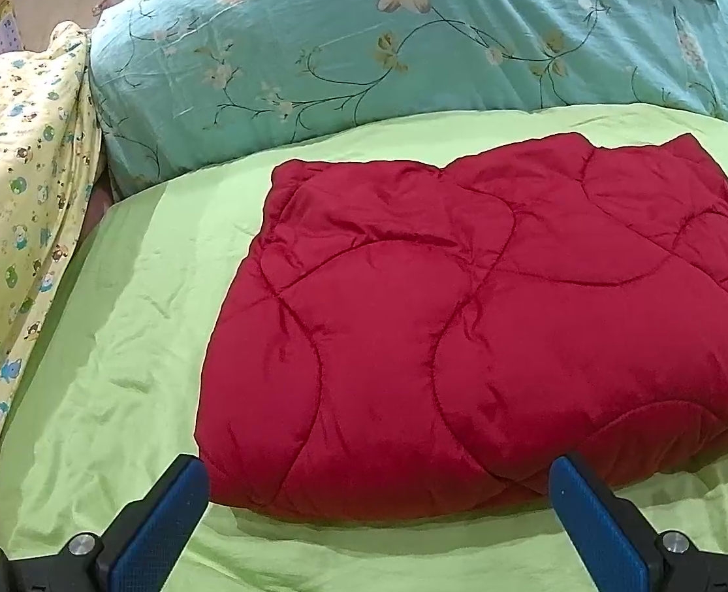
Prompt: Which of the spot at x=686, y=313 or the spot at x=589, y=36 is the shorter distance from the camera?
Response: spot at x=686, y=313

Prompt: What's the distance to the spot at x=158, y=460 from the camera position (m)? Digits only.
Response: 0.278

Prompt: What's the spatial distance between the spot at x=131, y=481 and the spot at x=126, y=288 (m)? Digits only.
Response: 0.298

Prompt: Compute the depth of the spot at x=636, y=489 in camera coordinates. (in m) Digits only.
Response: 0.190

